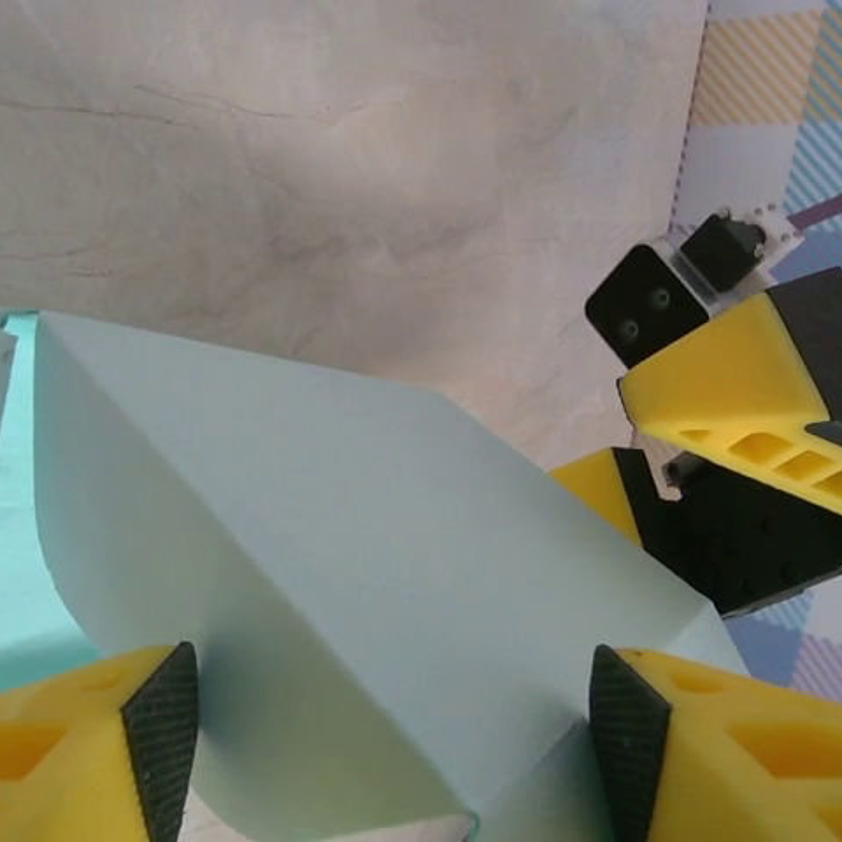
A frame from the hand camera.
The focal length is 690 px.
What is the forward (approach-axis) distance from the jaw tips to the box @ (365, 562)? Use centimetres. Looks like 1.8 centimetres.
